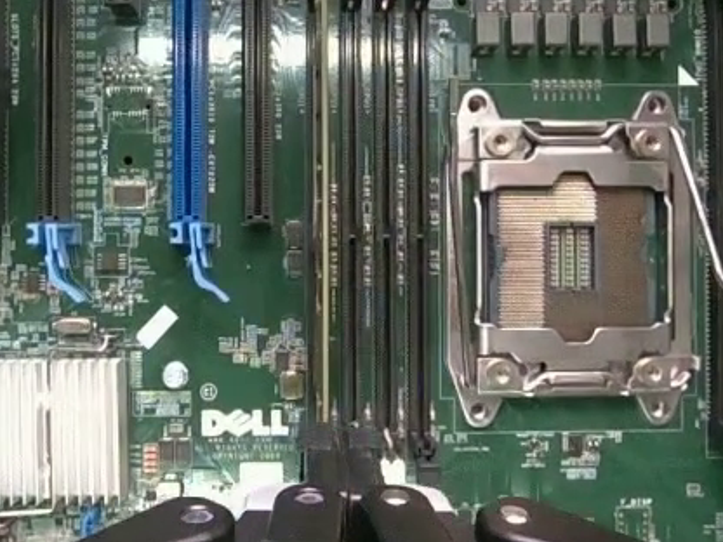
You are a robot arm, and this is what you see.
Operator: Okay, the spot at pixel [285, 539] versus the spot at pixel [136, 452]: which one's closer to the camera?
Robot: the spot at pixel [285, 539]
Operator: Work out how far the empty processor socket at pixel [572, 240] is from the camera's viewpoint. Report lengths in cm.
Robot: roughly 21.5 cm
Operator: Find the distance between the finned heatsink at pixel [46, 426] and the camera. Report lengths in cm.
Robot: roughly 19.5 cm
Operator: Please report the distance between the lens and the spot at pixel [384, 197]. Report lengths in cm.
Robot: roughly 20.9 cm
Operator: please estimate depth for the spot at pixel [685, 30]
Report lengths in cm.
Robot: roughly 21.9 cm
